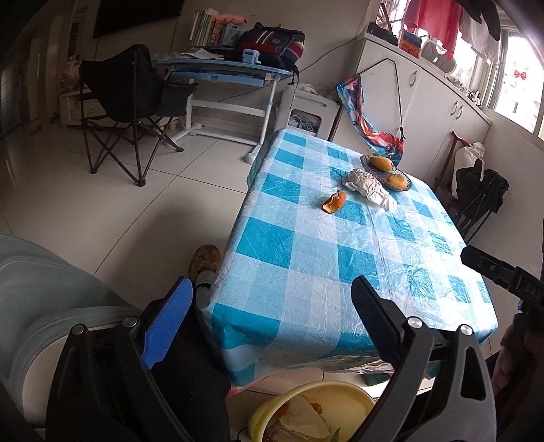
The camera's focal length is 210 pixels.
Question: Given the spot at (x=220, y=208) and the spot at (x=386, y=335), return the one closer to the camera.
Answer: the spot at (x=386, y=335)

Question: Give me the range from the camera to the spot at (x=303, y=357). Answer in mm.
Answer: 179 mm

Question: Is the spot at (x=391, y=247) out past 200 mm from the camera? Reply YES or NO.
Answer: YES

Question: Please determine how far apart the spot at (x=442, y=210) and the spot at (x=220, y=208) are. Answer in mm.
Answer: 823 mm

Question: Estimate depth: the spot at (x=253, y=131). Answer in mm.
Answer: 1486 mm

